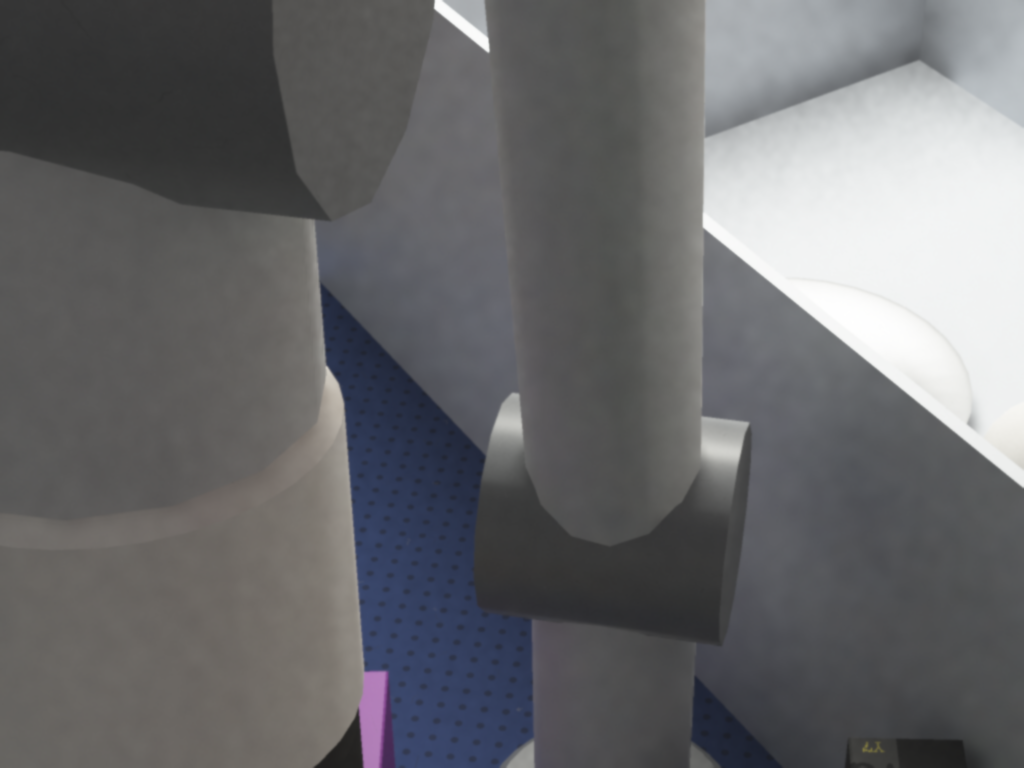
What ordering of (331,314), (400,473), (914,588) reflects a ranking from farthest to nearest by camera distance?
(331,314)
(400,473)
(914,588)

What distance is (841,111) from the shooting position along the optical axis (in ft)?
4.095

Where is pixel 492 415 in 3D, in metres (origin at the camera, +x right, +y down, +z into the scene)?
(-0.009, 0.014, 1.003)

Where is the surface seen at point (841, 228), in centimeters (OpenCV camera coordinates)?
(17.2, -8.1, 115.8)

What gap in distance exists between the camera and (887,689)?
0.783m

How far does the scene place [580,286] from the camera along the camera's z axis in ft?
1.971

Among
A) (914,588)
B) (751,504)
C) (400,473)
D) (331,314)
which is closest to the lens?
(914,588)

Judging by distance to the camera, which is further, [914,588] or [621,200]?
[914,588]

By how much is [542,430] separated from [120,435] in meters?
0.410

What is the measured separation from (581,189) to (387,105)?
0.314 m

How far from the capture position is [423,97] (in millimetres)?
948

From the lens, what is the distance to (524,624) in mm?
939

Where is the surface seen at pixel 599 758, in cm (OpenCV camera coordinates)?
(3.0, 12.8, 75.7)

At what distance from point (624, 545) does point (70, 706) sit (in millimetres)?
428

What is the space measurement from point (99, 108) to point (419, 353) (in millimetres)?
827

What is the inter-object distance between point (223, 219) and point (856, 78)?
3.470 ft

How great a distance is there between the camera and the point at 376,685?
31.25 inches

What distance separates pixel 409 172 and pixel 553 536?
0.333 metres

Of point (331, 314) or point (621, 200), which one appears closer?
point (621, 200)

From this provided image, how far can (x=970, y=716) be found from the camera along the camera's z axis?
742 mm

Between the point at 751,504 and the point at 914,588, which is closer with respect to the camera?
the point at 914,588

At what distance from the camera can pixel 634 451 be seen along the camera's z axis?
2.149 feet

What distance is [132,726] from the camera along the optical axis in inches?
10.70
